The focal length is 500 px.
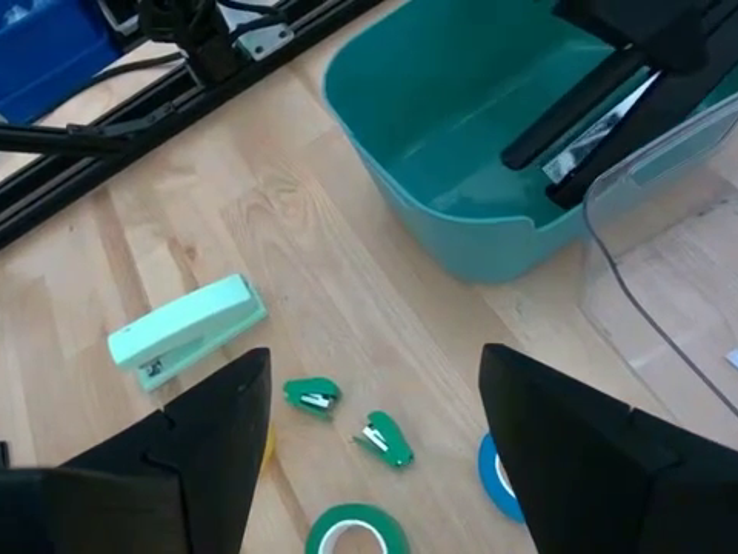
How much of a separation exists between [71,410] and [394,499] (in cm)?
28.3

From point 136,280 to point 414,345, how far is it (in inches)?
10.53

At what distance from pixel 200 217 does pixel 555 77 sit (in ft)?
1.128

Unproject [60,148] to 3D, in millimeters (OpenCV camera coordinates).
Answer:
(-306, -128, 469)

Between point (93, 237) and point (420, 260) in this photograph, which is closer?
point (420, 260)

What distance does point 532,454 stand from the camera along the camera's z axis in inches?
3.39

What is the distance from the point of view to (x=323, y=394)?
1.153ft

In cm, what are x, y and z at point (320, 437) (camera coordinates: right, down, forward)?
(-3.5, 11.5, 35.4)

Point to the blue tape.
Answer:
(497, 468)

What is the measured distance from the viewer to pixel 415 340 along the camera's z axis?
0.373m

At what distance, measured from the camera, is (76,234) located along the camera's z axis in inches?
19.48

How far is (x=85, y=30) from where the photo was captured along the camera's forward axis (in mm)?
1856

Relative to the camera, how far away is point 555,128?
0.977ft

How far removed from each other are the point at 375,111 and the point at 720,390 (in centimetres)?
29.5

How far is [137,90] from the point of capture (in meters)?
0.573

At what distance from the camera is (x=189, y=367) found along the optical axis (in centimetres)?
39.8

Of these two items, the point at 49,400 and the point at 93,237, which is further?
the point at 93,237

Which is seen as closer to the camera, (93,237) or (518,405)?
(518,405)
